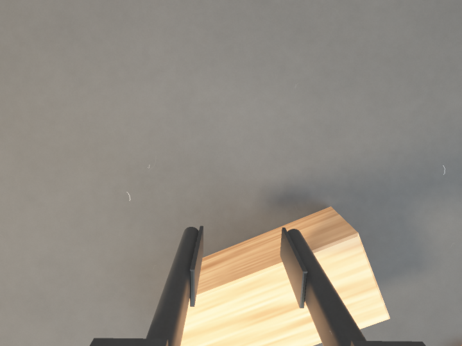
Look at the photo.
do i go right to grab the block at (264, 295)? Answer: yep
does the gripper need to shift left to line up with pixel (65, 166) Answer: yep
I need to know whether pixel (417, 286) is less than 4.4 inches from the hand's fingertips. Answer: nope
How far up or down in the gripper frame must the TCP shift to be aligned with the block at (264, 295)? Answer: 1.2 inches down
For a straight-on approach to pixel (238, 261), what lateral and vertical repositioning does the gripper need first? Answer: 0.0 inches to the left and 0.9 inches down
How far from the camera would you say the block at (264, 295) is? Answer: 5.9 inches
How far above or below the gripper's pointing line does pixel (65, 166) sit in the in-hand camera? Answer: 1.2 inches up
